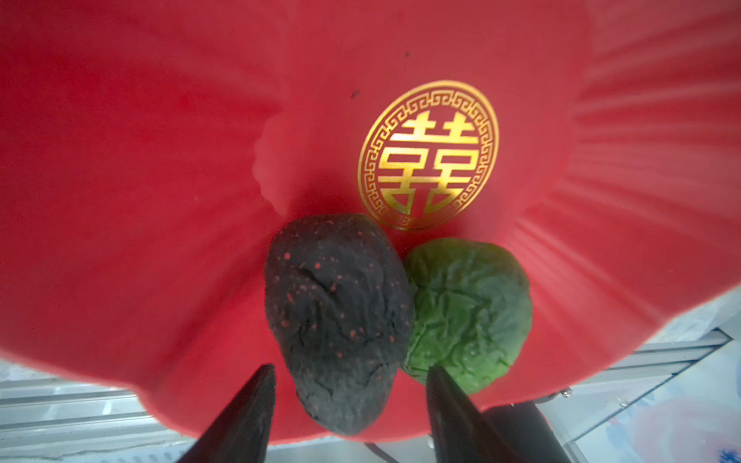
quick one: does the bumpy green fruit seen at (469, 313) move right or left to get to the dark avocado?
left
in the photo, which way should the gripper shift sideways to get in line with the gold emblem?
right
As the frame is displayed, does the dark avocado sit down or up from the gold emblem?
down
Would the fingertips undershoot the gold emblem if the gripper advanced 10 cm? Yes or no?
No.
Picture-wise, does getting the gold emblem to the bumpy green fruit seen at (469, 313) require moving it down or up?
down
